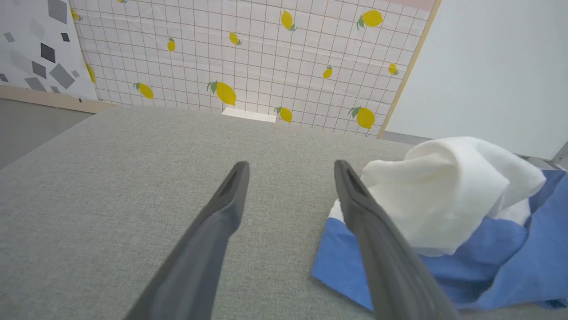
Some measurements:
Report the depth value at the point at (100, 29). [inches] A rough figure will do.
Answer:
30 inches
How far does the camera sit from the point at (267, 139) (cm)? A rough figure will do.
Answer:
35 centimeters
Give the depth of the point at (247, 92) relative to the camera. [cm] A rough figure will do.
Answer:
88 centimeters
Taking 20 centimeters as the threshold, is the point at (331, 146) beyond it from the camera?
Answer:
yes
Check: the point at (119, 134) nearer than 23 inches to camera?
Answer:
yes
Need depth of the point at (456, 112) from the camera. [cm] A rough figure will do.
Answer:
106 centimeters
